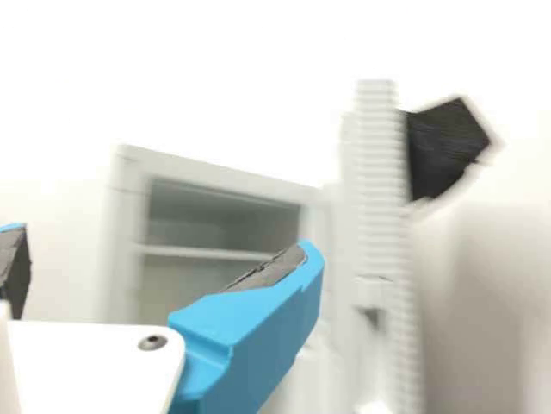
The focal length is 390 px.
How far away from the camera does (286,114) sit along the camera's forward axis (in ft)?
1.841

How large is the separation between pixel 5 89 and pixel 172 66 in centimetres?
18.7

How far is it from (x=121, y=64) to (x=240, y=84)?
0.153 meters

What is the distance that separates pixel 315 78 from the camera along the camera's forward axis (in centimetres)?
59.6

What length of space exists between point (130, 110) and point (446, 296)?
45.6cm

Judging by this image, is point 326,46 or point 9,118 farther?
point 326,46

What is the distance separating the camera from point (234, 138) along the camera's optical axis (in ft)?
1.703

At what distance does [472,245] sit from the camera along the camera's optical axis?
49.5 centimetres

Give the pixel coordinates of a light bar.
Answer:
[207, 253]

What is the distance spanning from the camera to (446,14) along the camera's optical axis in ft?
1.912

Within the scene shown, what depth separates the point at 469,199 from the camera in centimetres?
51.0

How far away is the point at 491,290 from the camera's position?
1.547 ft

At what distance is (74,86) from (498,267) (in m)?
0.543

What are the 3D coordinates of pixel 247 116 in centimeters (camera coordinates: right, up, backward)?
(-3.8, 12.3, -53.4)

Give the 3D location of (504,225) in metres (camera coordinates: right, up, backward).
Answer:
(0.280, -0.023, -0.478)

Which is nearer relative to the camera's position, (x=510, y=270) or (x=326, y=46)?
(x=510, y=270)

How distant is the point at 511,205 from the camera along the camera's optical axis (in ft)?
1.564
